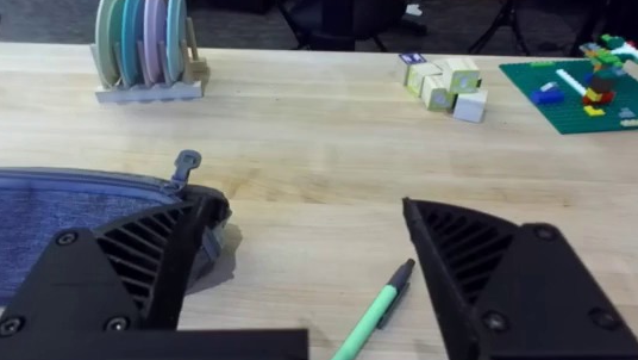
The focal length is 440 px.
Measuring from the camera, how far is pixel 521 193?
0.42 m

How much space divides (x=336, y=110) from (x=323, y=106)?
1.8 centimetres

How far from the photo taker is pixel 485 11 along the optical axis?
2.97 meters

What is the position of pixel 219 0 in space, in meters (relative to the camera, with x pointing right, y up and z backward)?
(-0.697, 1.258, -2.993)

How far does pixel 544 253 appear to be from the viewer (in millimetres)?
131

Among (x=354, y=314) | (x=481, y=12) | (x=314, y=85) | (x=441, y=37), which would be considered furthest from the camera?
(x=481, y=12)

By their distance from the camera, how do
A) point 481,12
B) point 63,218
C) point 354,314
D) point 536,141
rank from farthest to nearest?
point 481,12, point 536,141, point 354,314, point 63,218

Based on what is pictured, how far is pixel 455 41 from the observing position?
8.563 ft

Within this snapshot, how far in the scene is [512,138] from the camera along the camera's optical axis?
0.48 meters

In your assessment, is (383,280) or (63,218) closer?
(63,218)

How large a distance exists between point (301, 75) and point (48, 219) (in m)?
0.38

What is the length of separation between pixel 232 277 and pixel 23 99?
1.287 ft

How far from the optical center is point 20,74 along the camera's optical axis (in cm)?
57.3

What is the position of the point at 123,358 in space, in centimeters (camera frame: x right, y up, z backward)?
(-4.3, -3.9, -9.6)

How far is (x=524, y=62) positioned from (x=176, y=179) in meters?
0.52

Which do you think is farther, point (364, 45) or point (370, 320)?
point (364, 45)

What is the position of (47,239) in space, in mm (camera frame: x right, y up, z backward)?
(-185, -40, -291)

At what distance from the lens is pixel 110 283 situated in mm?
121

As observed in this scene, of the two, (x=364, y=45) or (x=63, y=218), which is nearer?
(x=63, y=218)

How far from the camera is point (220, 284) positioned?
336 mm

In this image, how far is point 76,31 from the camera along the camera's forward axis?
2613 mm

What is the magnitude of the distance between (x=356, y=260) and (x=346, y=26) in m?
1.24

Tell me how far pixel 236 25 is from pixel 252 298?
2.77 meters
